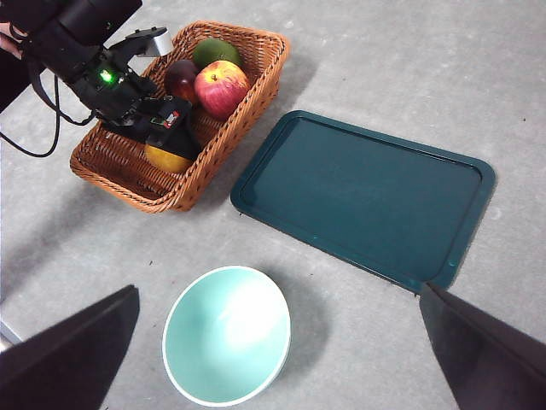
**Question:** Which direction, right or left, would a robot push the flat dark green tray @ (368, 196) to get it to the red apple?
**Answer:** Left

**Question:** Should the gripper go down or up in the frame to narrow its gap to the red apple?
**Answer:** Up

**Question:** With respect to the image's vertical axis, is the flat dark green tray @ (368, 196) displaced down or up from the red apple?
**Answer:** Down

